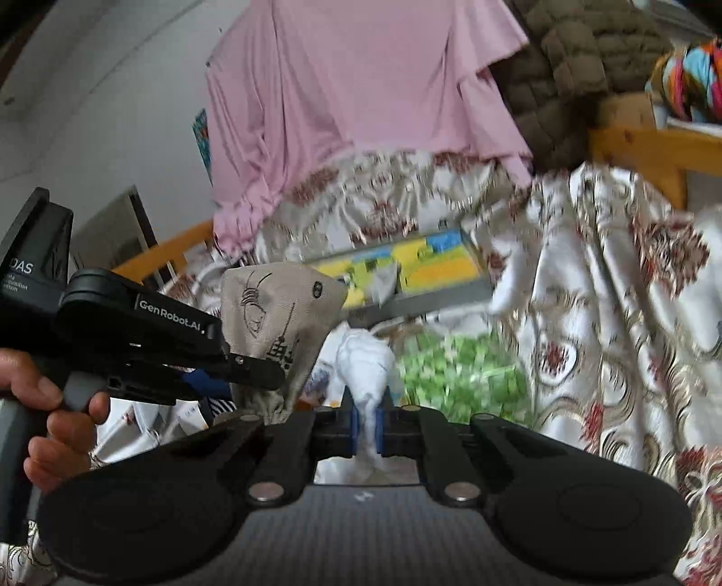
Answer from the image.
- Do you think the spot at pixel (520, 202) or the spot at pixel (194, 129) is closer to the camera?
= spot at pixel (520, 202)
- At what distance from the camera does the spot at pixel (240, 181) appear? Measure in centimetres. Number only.
= 117.9
- What is the direct line distance between the spot at pixel (391, 291) and the spot at pixel (321, 365)? Measure in centimetres. Number only.
= 13.6
- what is distance between the spot at pixel (520, 202) and the spot at pixel (207, 208)
Measure in centimetres. Number only.
= 130.2
- Where along the depth axis is the spot at pixel (391, 291), counting from the camera? Measure in centimetres. Number only.
= 44.1
- Estimate how far from the lens the spot at pixel (207, 208) is. Measure in centimetres. Number only.
= 136.4
